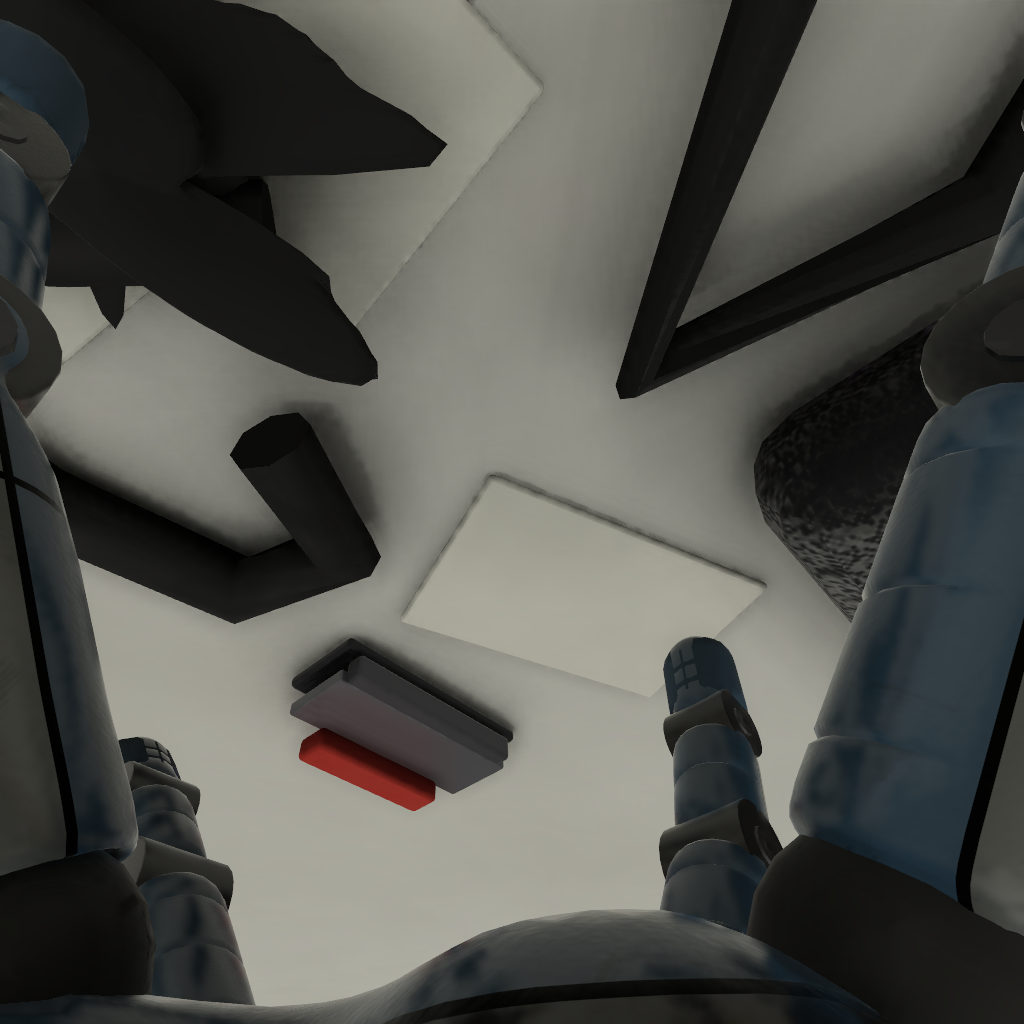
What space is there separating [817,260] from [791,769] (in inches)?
10.09

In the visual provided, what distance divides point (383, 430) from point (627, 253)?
3.20 inches

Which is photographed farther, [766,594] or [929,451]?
[766,594]

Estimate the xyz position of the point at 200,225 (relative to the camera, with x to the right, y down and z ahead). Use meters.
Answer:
(-0.060, -0.055, 0.132)

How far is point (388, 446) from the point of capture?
0.656 ft

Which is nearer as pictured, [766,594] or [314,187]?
[314,187]

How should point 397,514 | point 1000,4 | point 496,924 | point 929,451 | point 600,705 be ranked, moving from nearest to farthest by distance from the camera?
point 929,451
point 1000,4
point 397,514
point 600,705
point 496,924

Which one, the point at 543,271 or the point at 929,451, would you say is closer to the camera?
the point at 929,451

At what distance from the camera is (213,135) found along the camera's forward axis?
0.127 m

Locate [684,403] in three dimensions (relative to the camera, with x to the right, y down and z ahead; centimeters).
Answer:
(4.9, -3.1, 19.5)

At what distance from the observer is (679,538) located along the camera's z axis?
0.228m

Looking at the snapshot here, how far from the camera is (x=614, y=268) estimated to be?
16.9 cm

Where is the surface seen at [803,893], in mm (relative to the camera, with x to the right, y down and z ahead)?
(19, 25, 45)

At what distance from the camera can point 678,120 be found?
0.149 m

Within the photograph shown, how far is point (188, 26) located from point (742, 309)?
12.3 cm

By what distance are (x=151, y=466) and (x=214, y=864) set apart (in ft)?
0.389

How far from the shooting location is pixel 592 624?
250 mm

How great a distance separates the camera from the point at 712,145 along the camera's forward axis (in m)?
0.132

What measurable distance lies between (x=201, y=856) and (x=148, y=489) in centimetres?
11.7

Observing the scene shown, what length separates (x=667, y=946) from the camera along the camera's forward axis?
0.104ft

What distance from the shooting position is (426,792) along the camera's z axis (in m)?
0.281

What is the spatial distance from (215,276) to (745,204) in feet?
0.389

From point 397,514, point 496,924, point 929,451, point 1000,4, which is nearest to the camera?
point 929,451
